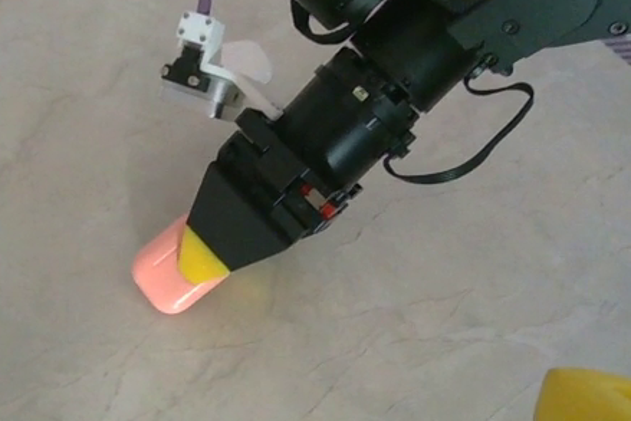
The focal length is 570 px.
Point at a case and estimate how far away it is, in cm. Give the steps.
Location: (166, 278)
Edges: (153, 239), (199, 300)
Apparent span = sqrt((199 - 153)^2 + (300 - 239)^2) = 76 px
True span ≈ 4.5 cm
Depth = focal length * true span / apparent span = 570 * 4.5 / 76 = 33.8 cm
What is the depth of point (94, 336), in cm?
32.3
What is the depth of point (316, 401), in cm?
32.9
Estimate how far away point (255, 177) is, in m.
0.294
